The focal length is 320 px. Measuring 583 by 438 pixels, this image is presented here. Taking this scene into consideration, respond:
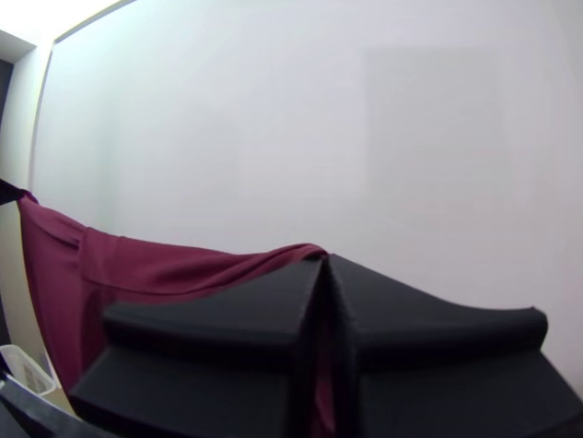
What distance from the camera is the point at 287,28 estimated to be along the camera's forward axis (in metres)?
0.63

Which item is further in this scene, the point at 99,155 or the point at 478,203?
the point at 99,155

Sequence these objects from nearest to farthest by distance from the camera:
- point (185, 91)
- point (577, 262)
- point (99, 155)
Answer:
1. point (577, 262)
2. point (185, 91)
3. point (99, 155)

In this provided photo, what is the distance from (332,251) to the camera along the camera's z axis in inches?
24.55

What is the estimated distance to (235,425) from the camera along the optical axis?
0.105ft

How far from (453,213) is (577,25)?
58.2cm

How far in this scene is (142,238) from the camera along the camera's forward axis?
77.3 cm

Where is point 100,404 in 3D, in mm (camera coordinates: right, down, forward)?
(-26, 25, 31)

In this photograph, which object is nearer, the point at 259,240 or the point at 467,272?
the point at 467,272

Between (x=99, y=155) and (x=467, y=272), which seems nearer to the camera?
(x=467, y=272)

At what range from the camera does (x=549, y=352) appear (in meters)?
0.48

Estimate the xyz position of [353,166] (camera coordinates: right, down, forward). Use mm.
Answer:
(120, -102, 603)

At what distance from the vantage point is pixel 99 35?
0.83 m

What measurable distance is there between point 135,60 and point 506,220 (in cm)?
103.3

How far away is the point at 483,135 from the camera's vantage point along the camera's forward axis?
0.52 metres

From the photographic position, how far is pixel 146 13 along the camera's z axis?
75.9 cm

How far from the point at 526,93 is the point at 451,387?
0.69 metres

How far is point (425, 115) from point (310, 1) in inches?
15.05

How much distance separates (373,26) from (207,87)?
410mm

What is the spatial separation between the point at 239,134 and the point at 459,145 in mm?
461

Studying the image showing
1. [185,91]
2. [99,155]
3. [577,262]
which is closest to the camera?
[577,262]

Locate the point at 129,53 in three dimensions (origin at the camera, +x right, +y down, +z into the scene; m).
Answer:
(-0.513, -0.477, 0.778)

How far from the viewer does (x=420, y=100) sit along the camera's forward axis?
552mm
